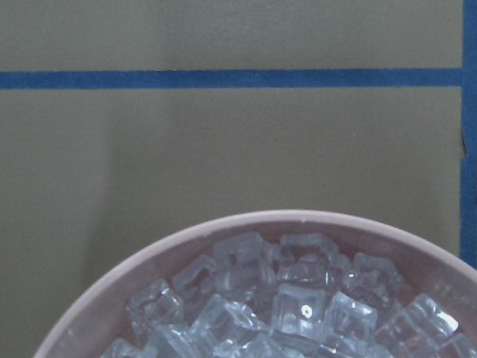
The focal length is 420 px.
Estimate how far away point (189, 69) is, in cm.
23.4
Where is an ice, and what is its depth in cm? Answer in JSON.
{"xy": [156, 305], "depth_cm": 18.8}
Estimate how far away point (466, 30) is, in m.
0.231
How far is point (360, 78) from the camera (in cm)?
23.3
